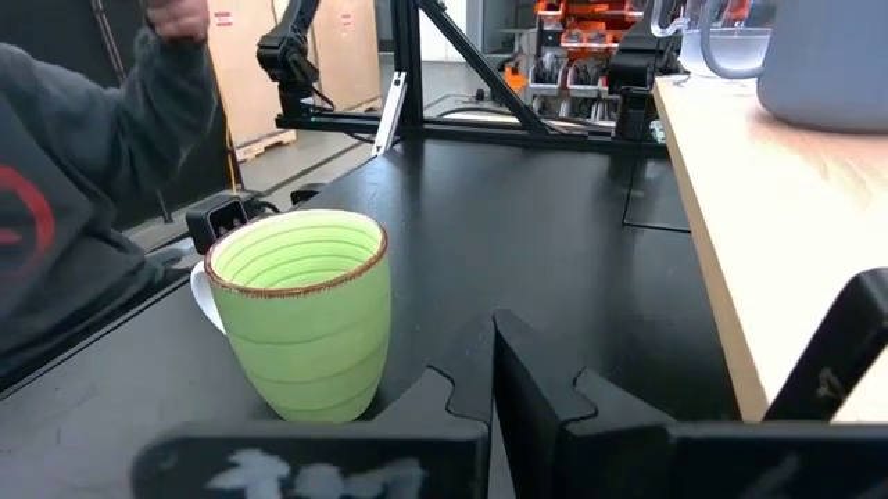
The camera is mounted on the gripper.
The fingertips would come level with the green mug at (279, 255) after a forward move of 14.7 cm.
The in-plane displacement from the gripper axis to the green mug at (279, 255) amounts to 10.7 cm to the left and 3.9 cm down.
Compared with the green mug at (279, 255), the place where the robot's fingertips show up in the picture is lower.
